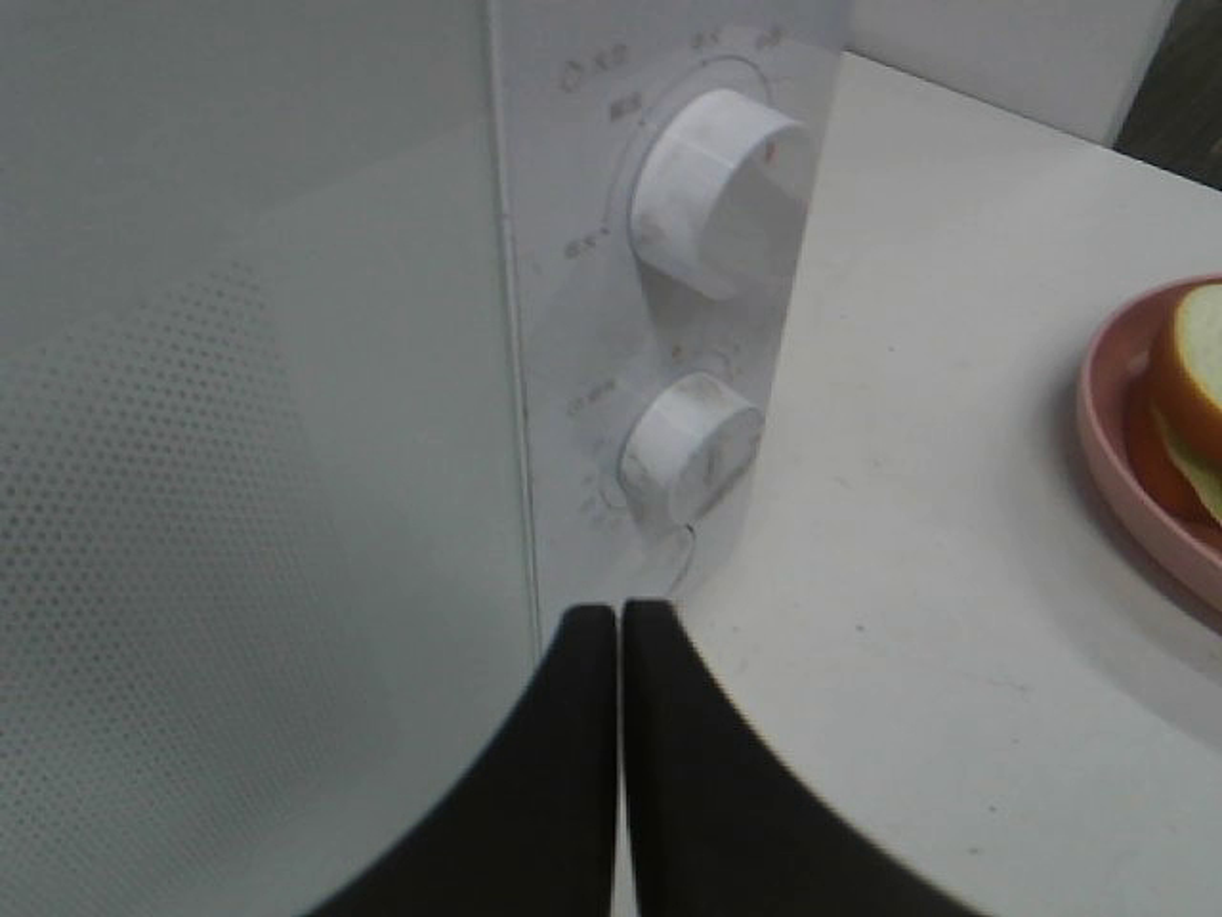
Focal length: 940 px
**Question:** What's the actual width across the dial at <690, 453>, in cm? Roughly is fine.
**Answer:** 4 cm

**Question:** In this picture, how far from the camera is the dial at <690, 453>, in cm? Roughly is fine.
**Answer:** 24 cm

